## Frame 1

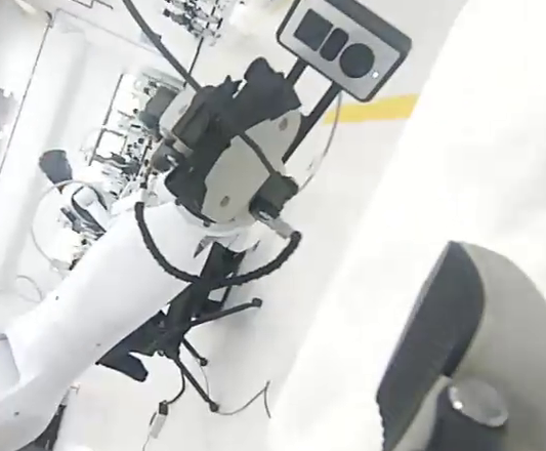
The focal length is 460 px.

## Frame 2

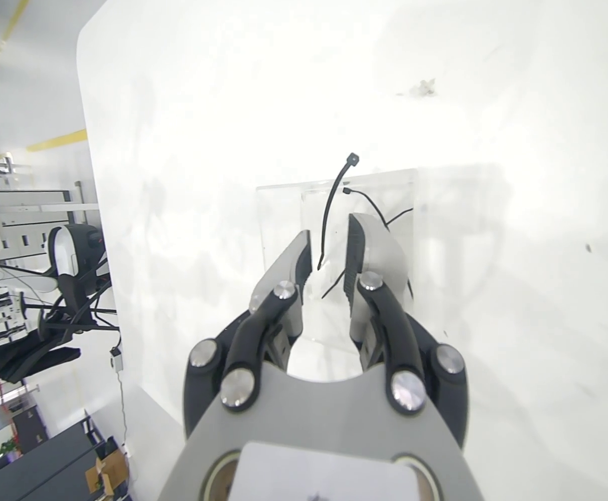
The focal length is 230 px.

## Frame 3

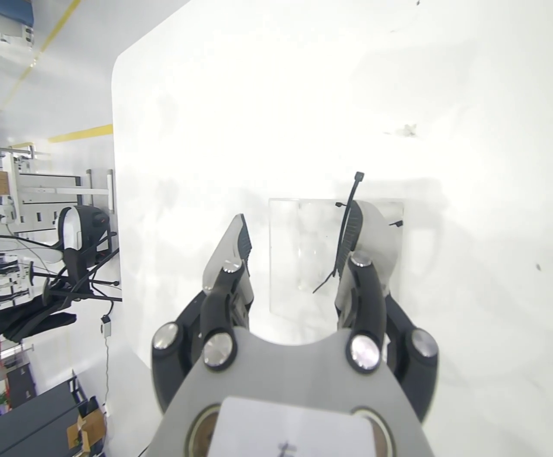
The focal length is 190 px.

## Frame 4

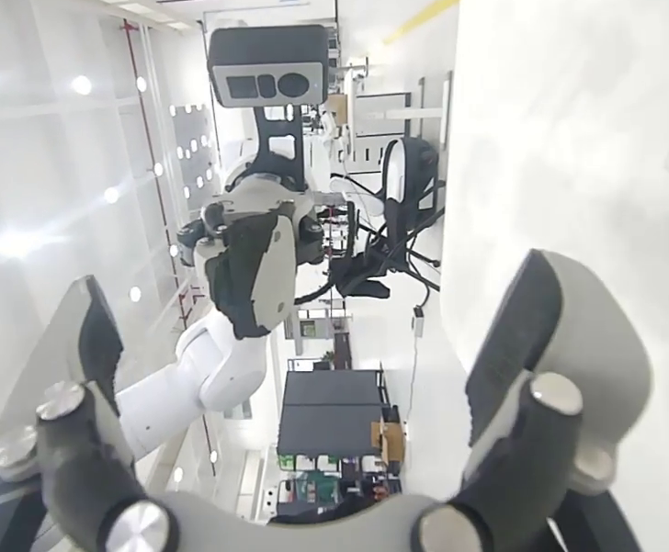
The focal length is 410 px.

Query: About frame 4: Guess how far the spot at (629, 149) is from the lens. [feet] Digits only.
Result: 0.8
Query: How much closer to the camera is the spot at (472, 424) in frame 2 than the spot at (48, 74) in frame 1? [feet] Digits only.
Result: 20.4
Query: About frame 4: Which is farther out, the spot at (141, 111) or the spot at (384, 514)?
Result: spot at (141, 111)
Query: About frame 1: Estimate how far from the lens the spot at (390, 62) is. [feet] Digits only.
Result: 0.9
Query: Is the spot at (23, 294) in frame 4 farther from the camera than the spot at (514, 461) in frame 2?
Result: yes
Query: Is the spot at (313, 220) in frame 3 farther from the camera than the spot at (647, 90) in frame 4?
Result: no
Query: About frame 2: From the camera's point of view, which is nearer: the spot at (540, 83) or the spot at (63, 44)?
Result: spot at (540, 83)
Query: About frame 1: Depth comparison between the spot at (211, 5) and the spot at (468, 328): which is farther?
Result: spot at (211, 5)
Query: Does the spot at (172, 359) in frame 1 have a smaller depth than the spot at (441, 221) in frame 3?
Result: no
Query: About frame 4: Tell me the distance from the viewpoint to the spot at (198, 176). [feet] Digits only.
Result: 23.3
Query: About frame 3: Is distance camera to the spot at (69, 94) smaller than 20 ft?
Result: yes
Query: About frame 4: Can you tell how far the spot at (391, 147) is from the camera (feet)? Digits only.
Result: 10.1
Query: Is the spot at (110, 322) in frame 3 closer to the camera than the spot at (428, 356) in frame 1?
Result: no
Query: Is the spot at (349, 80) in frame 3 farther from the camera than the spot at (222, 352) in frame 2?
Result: yes
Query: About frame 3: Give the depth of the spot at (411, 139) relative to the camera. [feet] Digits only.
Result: 0.4
